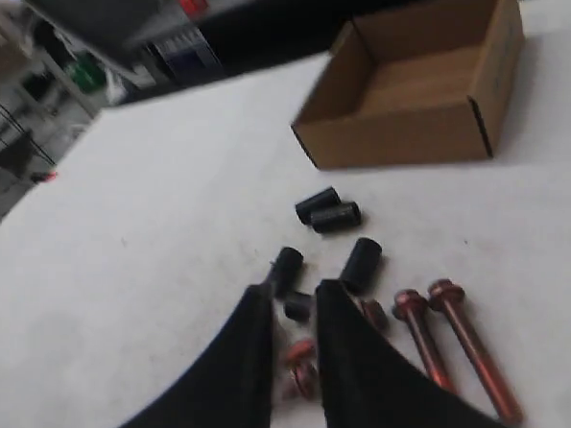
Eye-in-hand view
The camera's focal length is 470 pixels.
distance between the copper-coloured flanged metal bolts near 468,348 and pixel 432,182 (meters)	0.131
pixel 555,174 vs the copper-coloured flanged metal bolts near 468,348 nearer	copper-coloured flanged metal bolts near 468,348
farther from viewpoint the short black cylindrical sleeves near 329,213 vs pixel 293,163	pixel 293,163
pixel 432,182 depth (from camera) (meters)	0.332
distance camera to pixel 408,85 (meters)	0.426
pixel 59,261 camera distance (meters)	0.530
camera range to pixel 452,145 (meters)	0.326
